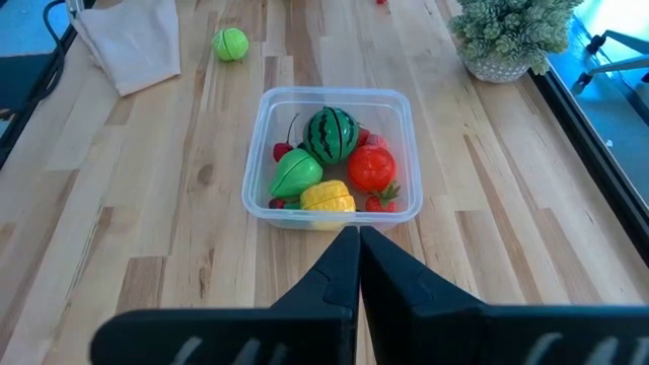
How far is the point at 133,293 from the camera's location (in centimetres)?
32.0

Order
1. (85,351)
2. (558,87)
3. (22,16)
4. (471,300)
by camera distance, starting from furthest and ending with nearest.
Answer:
(22,16) → (558,87) → (85,351) → (471,300)

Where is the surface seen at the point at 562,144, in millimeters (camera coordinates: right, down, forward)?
(306, -51, 427)

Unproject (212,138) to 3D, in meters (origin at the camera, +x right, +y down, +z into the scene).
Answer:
(-0.151, -0.059, 0.428)

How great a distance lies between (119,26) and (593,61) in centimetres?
239.7

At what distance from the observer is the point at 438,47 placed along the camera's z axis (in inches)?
21.25

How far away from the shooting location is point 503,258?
1.125 ft

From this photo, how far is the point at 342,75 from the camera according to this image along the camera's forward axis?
498 millimetres

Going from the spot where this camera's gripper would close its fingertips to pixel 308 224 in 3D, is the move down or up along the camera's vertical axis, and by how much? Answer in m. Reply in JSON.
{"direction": "down", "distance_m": 0.023}

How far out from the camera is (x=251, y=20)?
574 mm

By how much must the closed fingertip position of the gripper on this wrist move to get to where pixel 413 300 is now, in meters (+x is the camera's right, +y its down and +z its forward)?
(0.005, 0.003, -0.048)

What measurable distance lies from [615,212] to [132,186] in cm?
56.0

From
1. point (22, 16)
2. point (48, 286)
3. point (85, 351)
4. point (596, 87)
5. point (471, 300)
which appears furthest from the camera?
point (596, 87)

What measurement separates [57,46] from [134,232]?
1.308 ft

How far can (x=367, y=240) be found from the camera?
0.092 m

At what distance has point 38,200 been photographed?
1.235 feet

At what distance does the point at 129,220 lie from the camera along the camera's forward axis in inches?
14.30

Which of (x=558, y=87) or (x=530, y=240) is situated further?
(x=558, y=87)

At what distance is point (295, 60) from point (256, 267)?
1.094 feet

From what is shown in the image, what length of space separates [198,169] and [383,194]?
224 millimetres

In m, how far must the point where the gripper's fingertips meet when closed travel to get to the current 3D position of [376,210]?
0.246

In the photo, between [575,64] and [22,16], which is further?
[575,64]

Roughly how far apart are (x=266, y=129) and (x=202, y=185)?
0.104m

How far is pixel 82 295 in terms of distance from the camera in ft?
1.045

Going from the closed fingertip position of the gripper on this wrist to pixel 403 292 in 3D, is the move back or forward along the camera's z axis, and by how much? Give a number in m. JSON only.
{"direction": "back", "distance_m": 0.045}

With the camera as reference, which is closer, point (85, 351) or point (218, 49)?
point (85, 351)

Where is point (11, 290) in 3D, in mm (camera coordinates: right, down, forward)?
(-311, 105, 321)
